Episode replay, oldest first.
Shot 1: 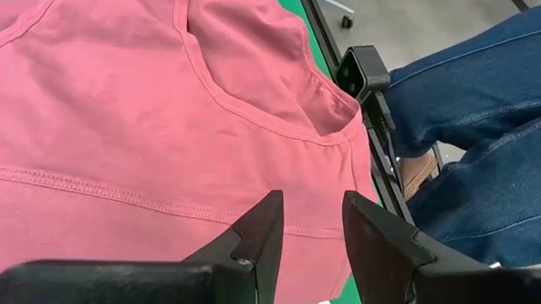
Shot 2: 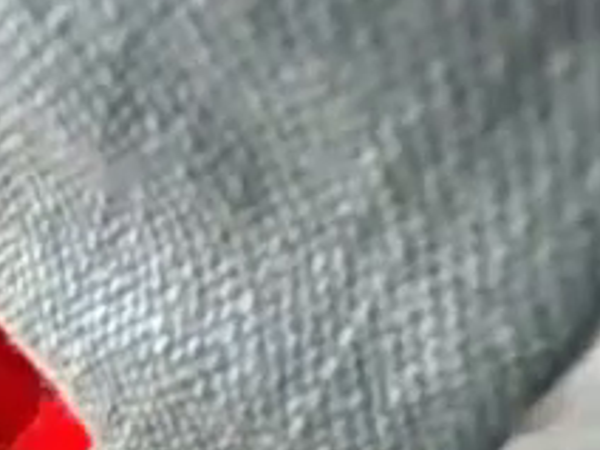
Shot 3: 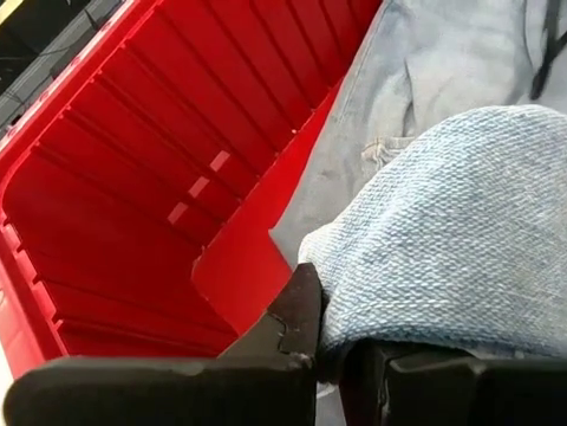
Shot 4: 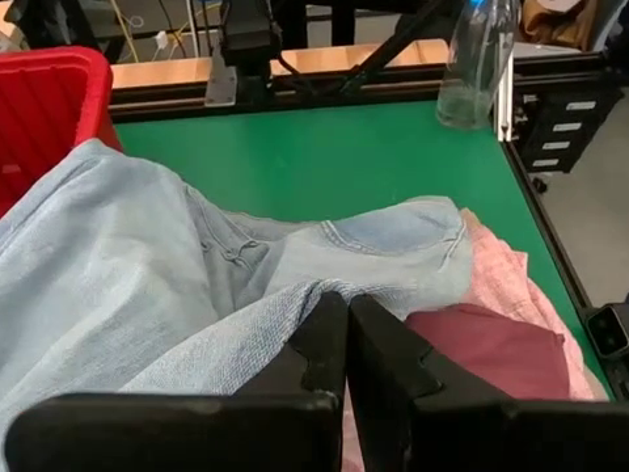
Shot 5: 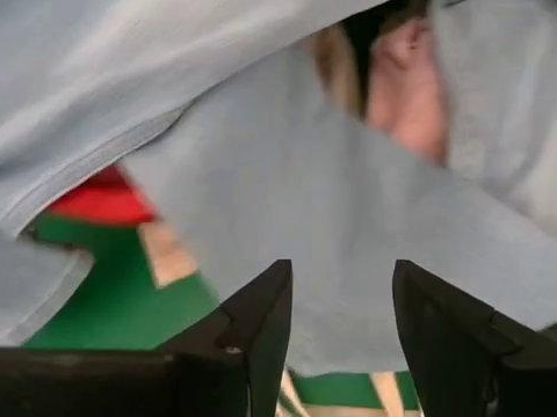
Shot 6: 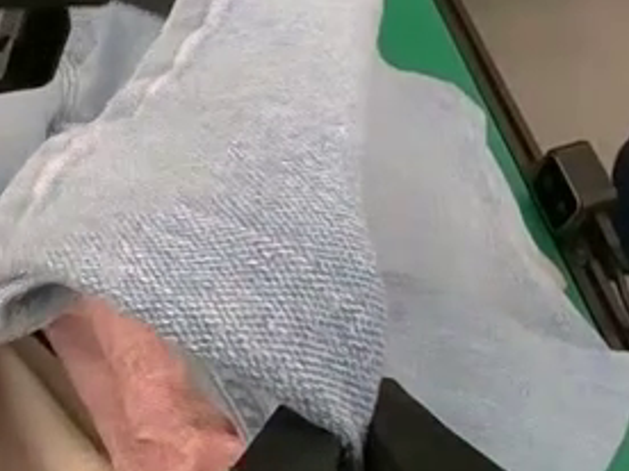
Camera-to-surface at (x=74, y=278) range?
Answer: about 9.9 cm
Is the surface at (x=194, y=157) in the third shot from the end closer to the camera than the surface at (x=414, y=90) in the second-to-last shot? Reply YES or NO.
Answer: NO
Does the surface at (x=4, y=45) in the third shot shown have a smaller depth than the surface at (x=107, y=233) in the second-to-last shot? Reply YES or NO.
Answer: NO
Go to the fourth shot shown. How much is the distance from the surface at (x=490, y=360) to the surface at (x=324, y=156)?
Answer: about 39.6 cm
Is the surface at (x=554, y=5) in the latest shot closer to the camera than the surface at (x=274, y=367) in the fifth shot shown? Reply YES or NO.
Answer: NO
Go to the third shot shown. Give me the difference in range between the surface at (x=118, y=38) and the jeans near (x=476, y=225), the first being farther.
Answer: about 19.6 cm
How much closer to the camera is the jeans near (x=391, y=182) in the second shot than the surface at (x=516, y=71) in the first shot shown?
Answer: 42.9 cm
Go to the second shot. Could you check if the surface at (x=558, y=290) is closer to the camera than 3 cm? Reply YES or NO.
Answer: NO
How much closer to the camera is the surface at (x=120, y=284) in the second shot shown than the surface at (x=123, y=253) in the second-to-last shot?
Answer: 34.0 cm
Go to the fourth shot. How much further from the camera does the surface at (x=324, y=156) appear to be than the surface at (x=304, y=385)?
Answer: about 57.1 cm
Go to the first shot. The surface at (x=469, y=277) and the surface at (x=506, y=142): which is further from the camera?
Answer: the surface at (x=506, y=142)
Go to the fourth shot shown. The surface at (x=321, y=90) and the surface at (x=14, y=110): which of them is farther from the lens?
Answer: the surface at (x=321, y=90)
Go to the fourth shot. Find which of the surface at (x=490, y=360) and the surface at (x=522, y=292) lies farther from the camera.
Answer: the surface at (x=522, y=292)
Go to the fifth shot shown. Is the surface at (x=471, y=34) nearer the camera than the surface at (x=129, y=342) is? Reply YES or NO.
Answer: YES
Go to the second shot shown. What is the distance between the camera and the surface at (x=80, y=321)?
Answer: about 6.3 cm
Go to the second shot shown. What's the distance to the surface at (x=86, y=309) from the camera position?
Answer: about 6.3 cm
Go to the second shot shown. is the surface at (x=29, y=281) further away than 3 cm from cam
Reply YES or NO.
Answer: YES
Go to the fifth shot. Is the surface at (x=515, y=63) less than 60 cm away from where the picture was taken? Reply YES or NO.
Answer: YES
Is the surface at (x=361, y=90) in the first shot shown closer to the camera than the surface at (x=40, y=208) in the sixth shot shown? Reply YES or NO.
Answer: NO
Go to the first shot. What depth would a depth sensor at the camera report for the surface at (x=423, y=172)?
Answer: about 84.8 cm
